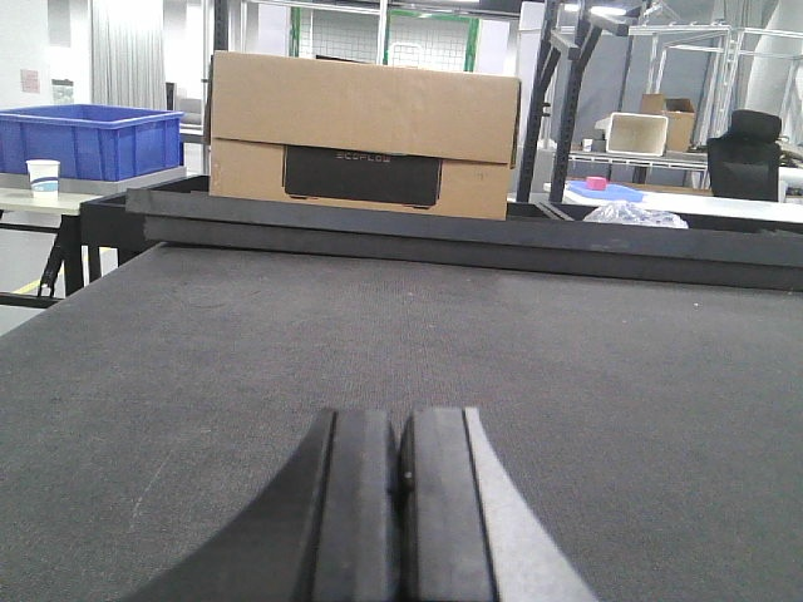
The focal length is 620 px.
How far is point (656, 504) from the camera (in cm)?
39.7
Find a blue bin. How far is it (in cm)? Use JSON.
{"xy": [88, 139], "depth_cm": 143.9}
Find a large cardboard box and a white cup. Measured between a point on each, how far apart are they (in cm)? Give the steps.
Large cardboard box: pixel (365, 139), depth ≈ 92.4 cm
White cup: pixel (44, 176), depth ≈ 139.3 cm
Difference across the image ≈ 73.0 cm
Depth difference = 139.3 − 92.4 = 46.9 cm
Total distance = √(difference across the image² + depth difference²) = √(73.0² + 46.9²) = 86.8 cm
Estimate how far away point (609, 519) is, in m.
0.378
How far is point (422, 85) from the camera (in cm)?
91.2
